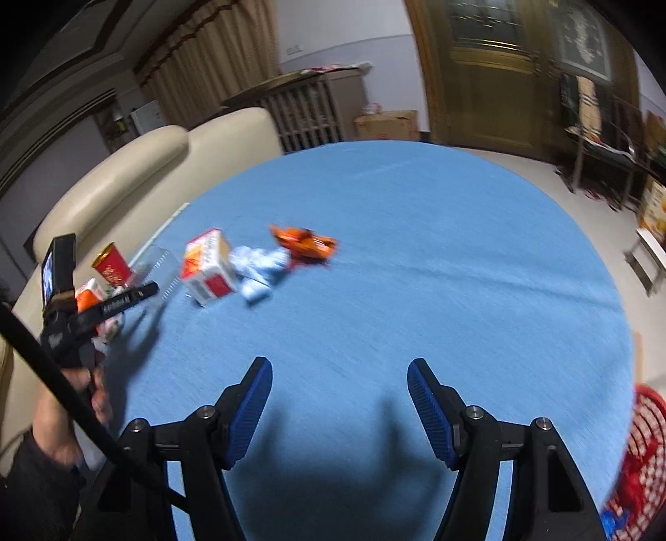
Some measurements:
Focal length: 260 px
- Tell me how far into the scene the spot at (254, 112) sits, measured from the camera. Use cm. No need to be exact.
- About 71 cm.
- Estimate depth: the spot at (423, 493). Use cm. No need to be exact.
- Depth: 11 cm.
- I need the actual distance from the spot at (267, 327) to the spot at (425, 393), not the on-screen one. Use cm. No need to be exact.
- Estimated: 17 cm.
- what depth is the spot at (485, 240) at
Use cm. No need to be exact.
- It's roughly 23 cm from the lens.
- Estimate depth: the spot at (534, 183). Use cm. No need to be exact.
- I'd estimate 133 cm.
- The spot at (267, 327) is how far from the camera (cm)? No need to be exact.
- Roughly 23 cm from the viewpoint.
